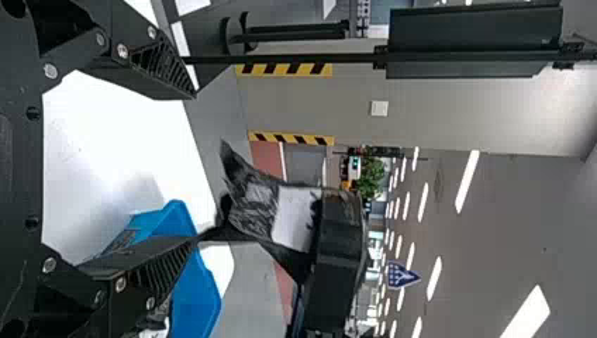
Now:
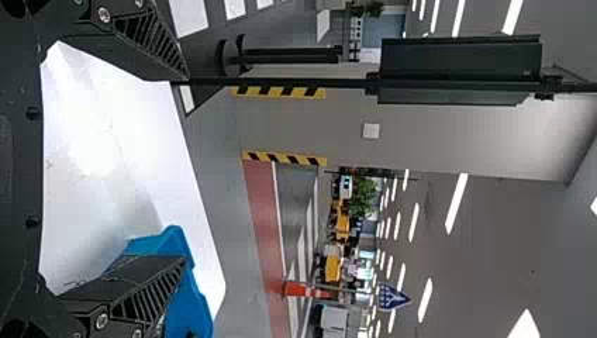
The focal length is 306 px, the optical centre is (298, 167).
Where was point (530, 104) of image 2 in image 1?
[547, 75]
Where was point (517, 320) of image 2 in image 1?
[527, 297]
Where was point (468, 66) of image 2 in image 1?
[481, 36]
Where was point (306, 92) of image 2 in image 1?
[312, 69]
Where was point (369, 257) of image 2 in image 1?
[378, 237]
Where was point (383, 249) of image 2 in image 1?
[392, 230]
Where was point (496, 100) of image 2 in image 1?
[511, 72]
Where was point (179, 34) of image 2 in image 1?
[180, 12]
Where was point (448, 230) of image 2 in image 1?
[458, 209]
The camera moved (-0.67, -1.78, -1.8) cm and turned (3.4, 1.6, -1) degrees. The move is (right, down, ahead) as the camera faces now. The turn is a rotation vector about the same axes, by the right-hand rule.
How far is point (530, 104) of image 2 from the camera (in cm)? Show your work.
In image 1: (547, 75)
Lens distortion: small
Without the rotation = (547, 75) rotated by (-3.4, -1.6, 1) degrees = (531, 100)
Parallax in y = 100 − 104 = -4 px, too small to triangulate
Depth ≈ 210.8 cm
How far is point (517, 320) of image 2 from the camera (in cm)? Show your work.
In image 1: (527, 297)
Lens distortion: small
Without the rotation = (527, 297) rotated by (-3.4, -1.6, 1) degrees = (518, 320)
Parallax in x = 518 − 517 = 1 px, too small to triangulate
Depth ≈ 280.1 cm
